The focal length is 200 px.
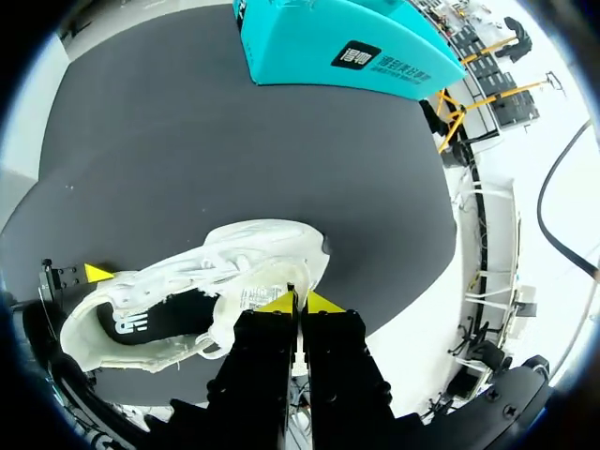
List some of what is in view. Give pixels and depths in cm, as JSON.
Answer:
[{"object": "shoe", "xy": [179, 300], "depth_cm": 17.8}, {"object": "tongue", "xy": [251, 298], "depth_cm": 13.6}]

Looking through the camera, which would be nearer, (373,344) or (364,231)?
(364,231)

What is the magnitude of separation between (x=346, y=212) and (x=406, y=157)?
176 millimetres

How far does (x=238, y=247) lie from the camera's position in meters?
0.15

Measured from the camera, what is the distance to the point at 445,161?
1.64m

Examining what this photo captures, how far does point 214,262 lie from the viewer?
14.1 centimetres

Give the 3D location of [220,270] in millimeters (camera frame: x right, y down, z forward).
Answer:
(-61, 37, 139)

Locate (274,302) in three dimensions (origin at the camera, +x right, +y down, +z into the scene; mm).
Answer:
(-15, 44, 101)

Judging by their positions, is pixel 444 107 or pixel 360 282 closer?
pixel 360 282

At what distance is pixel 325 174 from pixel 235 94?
16.3cm

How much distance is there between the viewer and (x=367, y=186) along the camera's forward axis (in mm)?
275

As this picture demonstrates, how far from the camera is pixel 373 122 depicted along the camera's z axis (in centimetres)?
29.1

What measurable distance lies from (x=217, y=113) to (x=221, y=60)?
0.10 m

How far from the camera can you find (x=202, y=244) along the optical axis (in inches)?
7.67

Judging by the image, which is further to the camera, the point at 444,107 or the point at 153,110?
the point at 444,107

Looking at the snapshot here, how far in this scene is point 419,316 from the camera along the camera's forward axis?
141.3cm

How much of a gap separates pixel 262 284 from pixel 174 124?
0.21 metres

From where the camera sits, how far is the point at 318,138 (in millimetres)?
250
